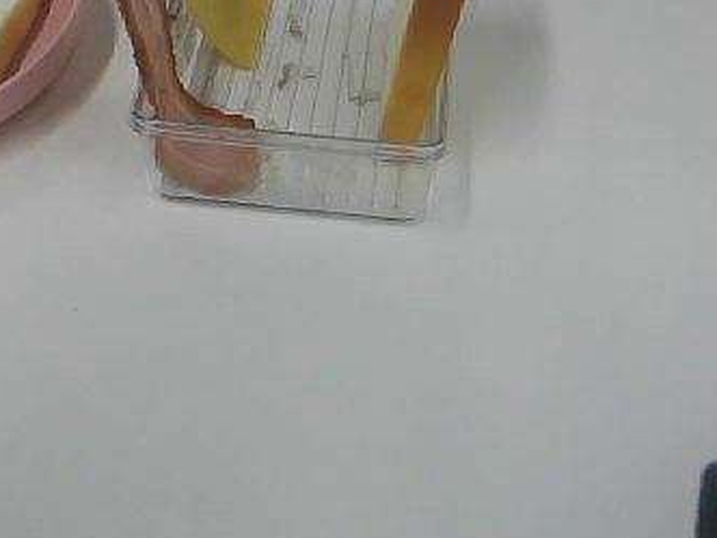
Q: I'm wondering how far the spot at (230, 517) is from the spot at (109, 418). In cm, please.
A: 6.3 cm
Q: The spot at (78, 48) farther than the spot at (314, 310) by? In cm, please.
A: 9.9 cm
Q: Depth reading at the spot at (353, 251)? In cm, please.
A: 46.7 cm
